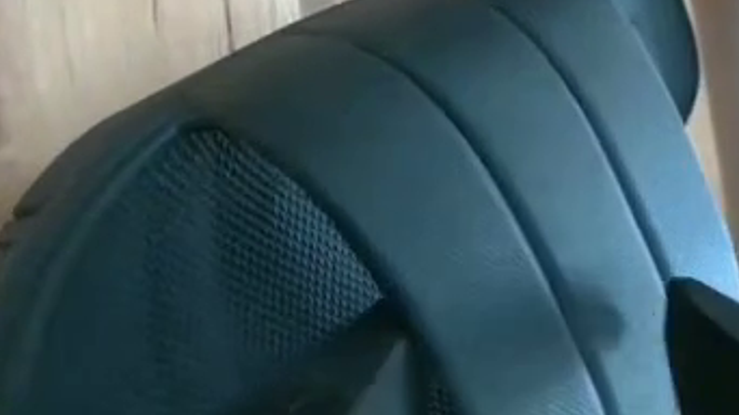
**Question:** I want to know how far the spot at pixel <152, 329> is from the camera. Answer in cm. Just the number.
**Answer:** 10.2

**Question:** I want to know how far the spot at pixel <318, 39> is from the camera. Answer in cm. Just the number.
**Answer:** 9.9

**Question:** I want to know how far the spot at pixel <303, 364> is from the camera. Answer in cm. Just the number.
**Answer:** 7.8

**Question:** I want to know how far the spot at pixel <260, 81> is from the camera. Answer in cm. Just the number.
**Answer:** 9.4

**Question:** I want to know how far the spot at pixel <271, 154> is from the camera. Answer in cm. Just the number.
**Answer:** 8.6

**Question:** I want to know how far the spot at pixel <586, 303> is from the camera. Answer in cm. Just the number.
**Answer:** 9.7

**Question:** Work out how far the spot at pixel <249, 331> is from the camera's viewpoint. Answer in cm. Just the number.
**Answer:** 10.4

